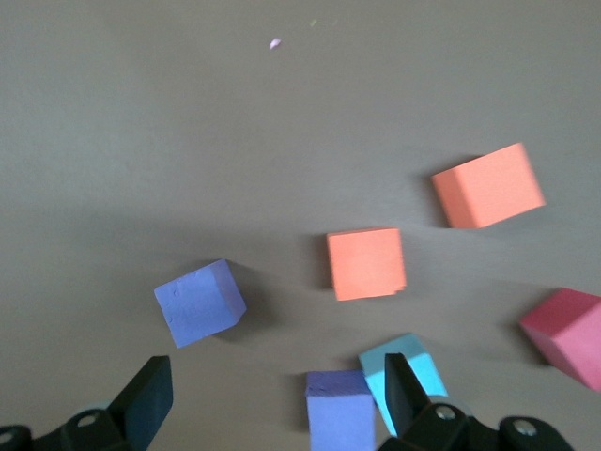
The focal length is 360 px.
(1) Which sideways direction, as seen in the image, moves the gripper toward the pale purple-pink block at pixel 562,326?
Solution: right
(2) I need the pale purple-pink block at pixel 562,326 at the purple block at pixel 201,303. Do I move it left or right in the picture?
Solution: left
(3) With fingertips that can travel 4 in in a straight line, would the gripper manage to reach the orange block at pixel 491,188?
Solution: no
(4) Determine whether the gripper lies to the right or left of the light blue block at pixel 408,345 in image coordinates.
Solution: left
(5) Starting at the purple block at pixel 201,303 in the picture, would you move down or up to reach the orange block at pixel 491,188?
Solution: up
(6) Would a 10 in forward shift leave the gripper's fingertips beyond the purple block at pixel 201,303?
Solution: yes
